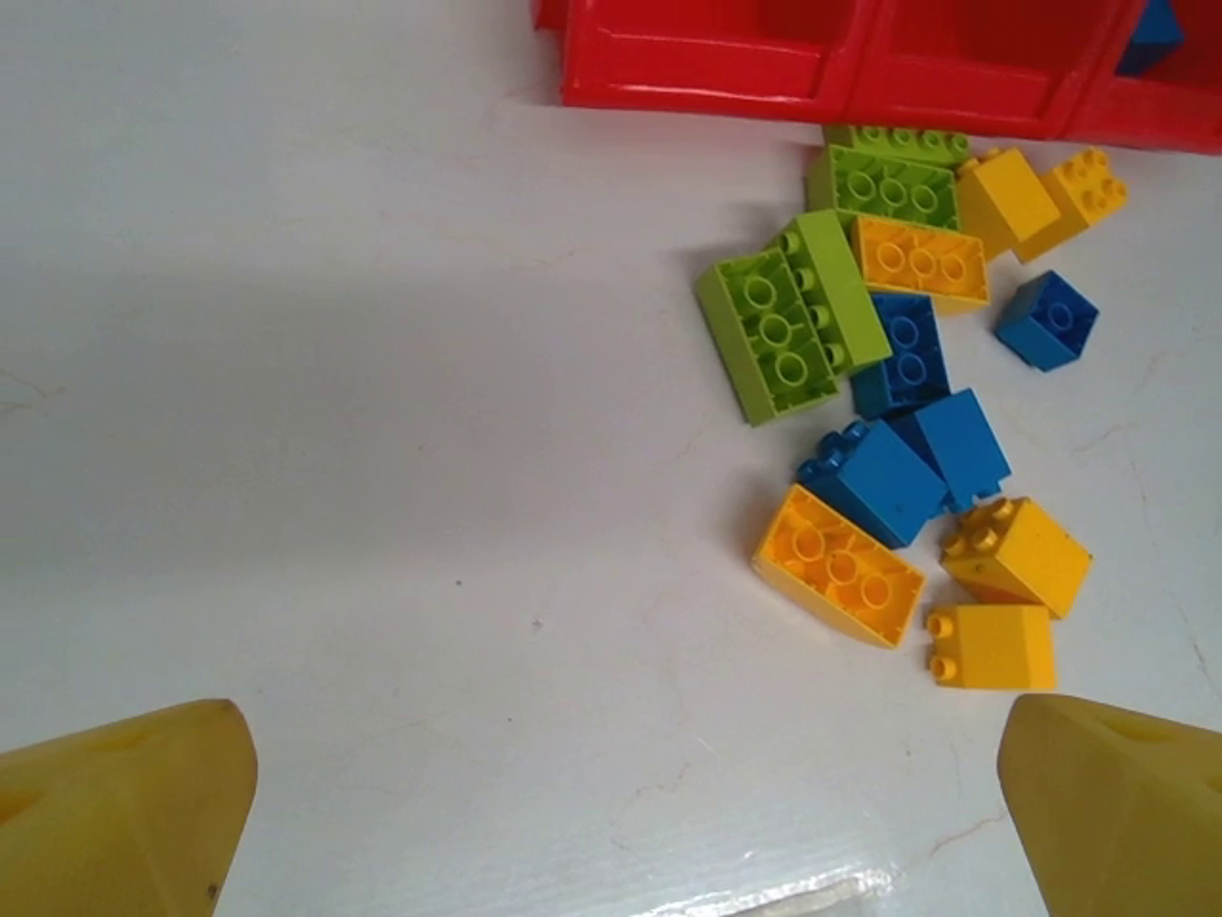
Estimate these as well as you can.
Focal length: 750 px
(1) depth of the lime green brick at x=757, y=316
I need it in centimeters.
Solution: 29.3 centimeters
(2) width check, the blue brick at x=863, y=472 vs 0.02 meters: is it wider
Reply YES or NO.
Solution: YES
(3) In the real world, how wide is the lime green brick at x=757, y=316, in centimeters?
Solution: 3.7 centimeters
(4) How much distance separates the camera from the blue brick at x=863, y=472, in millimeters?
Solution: 272 millimeters
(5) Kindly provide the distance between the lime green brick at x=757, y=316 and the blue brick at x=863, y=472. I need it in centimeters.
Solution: 7.3 centimeters
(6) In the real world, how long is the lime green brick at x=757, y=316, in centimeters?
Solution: 6.2 centimeters
